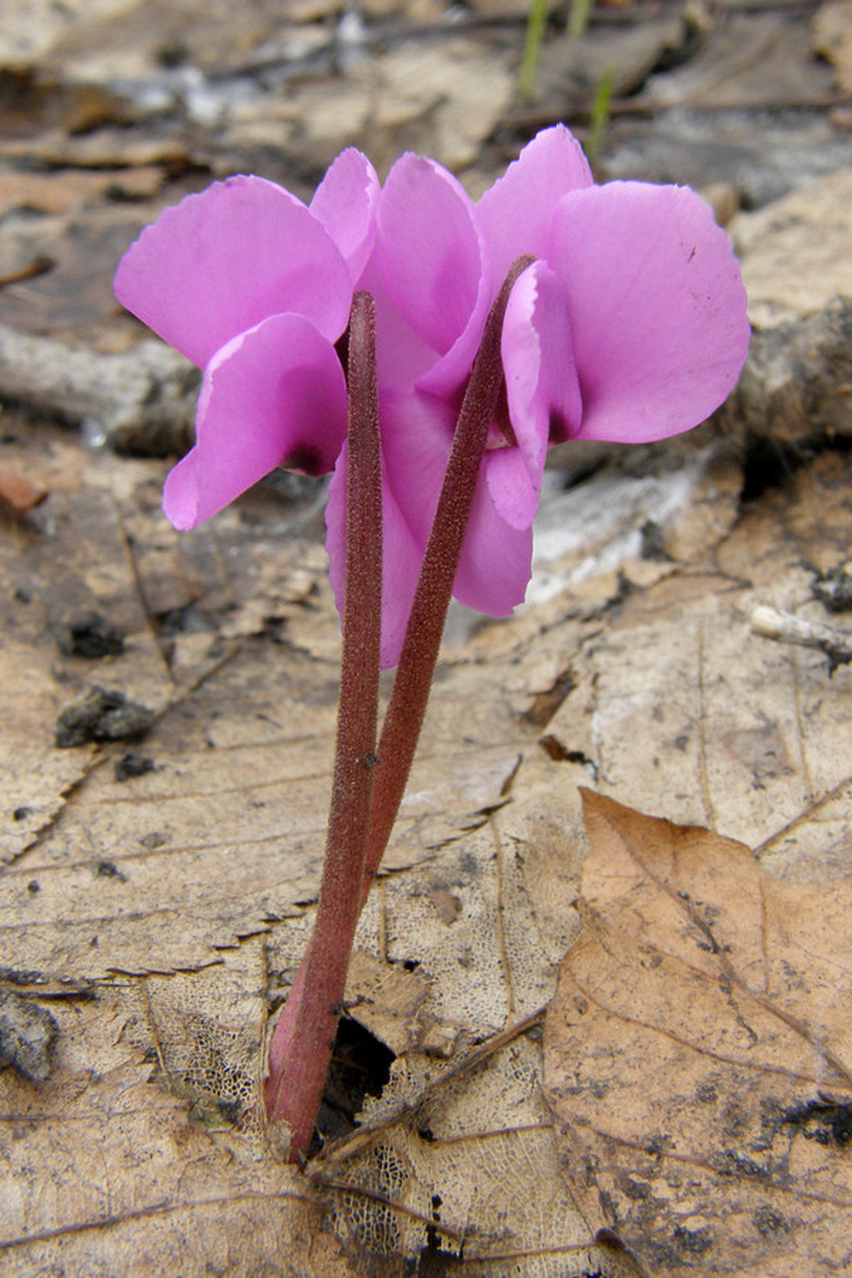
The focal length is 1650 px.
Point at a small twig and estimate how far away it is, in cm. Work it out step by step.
Location: (413, 1106)
Edges: (308, 1175), (544, 1010)
Apparent size = √((544 - 308)² + (1175 - 1010)²) = 288 px
Actual size ≈ 1.7 cm
Distance = focal length · actual size / apparent size = 1650 · 1.7 / 288 = 9.7 cm
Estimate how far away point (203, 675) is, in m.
0.13
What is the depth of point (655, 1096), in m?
0.09
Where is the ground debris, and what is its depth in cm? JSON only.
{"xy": [101, 719], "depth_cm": 12.4}
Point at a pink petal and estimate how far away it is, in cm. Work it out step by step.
Location: (534, 392)
Edges: (517, 528), (548, 267)
Apparent size = √((548 - 517)² + (528 - 267)²) = 263 px
Actual size ≈ 1.4 cm
Distance = focal length · actual size / apparent size = 1650 · 1.4 / 263 = 8.8 cm
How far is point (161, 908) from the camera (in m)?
0.11
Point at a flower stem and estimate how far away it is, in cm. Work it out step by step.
Location: (350, 768)
Edges: (293, 1159), (371, 300)
Apparent size = √((371 - 293)² + (1159 - 300)²) = 863 px
Actual size ≈ 4.9 cm
Distance = focal length · actual size / apparent size = 1650 · 4.9 / 863 = 9.4 cm
